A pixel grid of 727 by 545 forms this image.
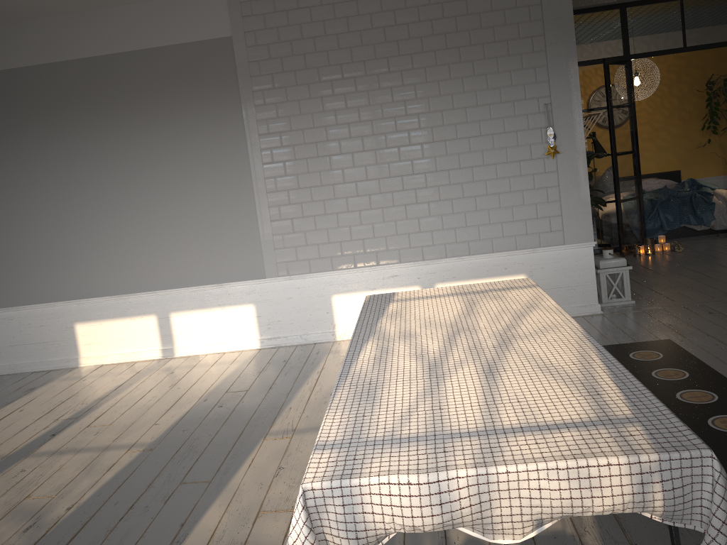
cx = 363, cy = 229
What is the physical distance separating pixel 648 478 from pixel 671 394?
122cm

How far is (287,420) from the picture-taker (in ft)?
12.1

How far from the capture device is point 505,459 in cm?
127

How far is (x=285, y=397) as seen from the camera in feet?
13.4

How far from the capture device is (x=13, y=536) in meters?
2.76

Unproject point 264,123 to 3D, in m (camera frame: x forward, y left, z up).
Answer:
(5.19, 0.82, 0.88)

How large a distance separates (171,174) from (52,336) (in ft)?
5.95

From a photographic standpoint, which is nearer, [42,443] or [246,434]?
[246,434]

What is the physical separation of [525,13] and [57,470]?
447cm

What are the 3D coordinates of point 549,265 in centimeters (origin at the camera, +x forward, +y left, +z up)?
(515, -153, -29)

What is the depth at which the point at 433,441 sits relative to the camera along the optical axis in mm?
1391

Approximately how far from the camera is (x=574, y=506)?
1.22m

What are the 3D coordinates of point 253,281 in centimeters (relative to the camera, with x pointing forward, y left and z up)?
(533, 94, -44)

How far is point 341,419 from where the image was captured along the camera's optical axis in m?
1.58

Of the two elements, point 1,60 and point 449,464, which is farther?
point 1,60

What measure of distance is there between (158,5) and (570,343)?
4550 millimetres

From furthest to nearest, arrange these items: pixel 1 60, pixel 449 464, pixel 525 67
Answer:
pixel 1 60, pixel 525 67, pixel 449 464

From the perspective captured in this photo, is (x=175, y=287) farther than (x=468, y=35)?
Yes

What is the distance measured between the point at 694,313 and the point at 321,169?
10.3 feet

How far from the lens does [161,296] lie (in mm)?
5435

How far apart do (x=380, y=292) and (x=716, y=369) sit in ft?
8.28

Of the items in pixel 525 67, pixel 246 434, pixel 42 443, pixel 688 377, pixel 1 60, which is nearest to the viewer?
pixel 688 377

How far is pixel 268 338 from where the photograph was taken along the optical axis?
5386 millimetres
